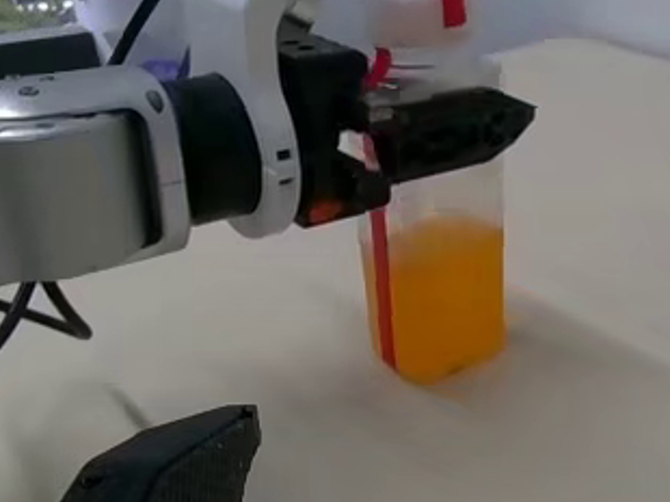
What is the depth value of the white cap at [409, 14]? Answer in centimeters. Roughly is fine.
32 cm
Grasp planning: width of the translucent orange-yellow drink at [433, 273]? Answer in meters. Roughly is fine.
0.06 m
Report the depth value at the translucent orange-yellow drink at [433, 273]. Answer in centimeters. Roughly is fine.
37 cm
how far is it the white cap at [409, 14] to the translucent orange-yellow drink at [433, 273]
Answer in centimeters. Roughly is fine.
11 cm
